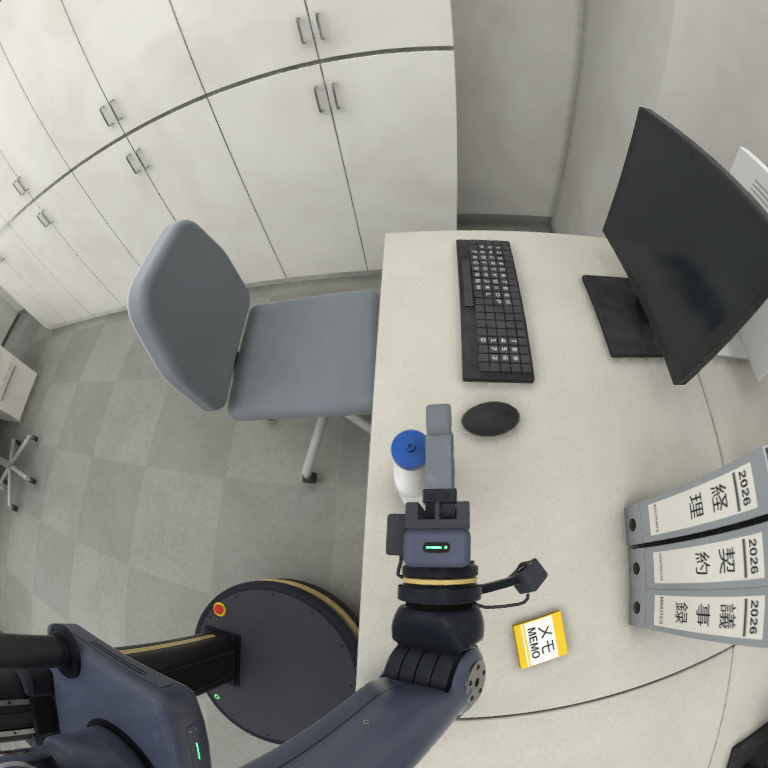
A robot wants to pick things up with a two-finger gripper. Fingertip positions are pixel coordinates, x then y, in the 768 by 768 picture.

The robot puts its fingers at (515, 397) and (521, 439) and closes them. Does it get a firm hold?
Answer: No

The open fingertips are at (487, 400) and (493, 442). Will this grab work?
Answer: Yes

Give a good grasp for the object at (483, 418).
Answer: [[482, 398], [491, 444]]

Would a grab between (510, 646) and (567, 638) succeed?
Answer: Yes

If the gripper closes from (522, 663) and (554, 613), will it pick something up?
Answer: No

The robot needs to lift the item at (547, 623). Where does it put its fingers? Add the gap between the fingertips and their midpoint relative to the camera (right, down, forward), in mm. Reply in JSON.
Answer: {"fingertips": [[510, 647], [566, 629]], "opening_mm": 90, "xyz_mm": [227, 373, 374]}

